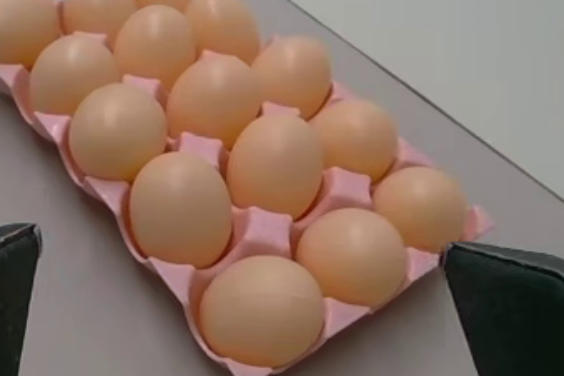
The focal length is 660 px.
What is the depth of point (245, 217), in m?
0.26
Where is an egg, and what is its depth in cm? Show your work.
Location: (263, 305)
Edges: (198, 311), (323, 311)
Size in pixels = 323 - 198 = 125 px
True size ≈ 4.3 cm
Depth = focal length · true size / size in pixels = 660 · 4.3 / 125 = 22.7 cm
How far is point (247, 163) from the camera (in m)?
0.27
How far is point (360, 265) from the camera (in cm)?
23.9
